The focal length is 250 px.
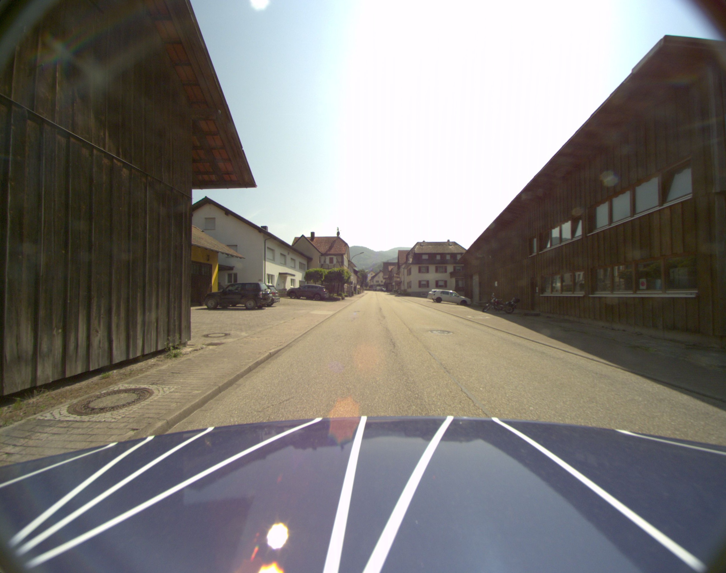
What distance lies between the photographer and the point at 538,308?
1492 centimetres

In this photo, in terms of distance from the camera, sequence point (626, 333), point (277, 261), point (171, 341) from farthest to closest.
1. point (277, 261)
2. point (626, 333)
3. point (171, 341)

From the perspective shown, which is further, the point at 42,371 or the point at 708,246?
the point at 708,246

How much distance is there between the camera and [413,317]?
1446 centimetres

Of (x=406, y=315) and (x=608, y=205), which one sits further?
(x=406, y=315)

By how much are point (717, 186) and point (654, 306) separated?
3228 mm

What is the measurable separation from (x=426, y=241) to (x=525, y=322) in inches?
1864

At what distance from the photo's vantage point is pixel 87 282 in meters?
3.82

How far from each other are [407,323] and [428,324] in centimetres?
96

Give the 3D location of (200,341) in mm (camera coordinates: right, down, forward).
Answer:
(-4938, 1565, 7663)

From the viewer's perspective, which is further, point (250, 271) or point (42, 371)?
point (250, 271)

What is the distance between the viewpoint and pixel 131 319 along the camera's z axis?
4542 mm

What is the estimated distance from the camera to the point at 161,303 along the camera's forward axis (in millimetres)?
5216

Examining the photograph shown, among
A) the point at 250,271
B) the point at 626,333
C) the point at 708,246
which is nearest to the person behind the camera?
the point at 708,246

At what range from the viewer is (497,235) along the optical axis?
75.2ft

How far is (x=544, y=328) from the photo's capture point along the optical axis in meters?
10.4

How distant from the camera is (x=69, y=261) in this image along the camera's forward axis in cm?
360

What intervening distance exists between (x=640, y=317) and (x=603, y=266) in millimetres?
2327

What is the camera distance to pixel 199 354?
599 centimetres

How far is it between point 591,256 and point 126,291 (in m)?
14.2

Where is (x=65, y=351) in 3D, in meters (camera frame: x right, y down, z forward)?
(-4.18, 0.87, 3.56)

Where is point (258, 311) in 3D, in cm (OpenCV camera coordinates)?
(-705, 146, 1705)

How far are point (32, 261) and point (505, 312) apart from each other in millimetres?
19163
